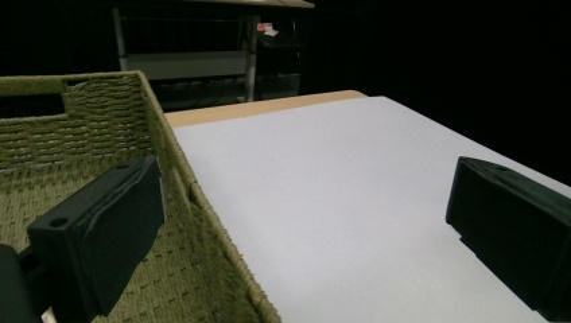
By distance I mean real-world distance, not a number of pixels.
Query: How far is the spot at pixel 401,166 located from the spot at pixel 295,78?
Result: 89.9 inches
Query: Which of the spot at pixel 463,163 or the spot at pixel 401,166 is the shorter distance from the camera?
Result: the spot at pixel 463,163
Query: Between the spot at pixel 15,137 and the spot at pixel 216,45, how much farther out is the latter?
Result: 64.3 inches
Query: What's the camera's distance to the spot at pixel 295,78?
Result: 103.6 inches
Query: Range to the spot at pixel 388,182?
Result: 17.2 inches
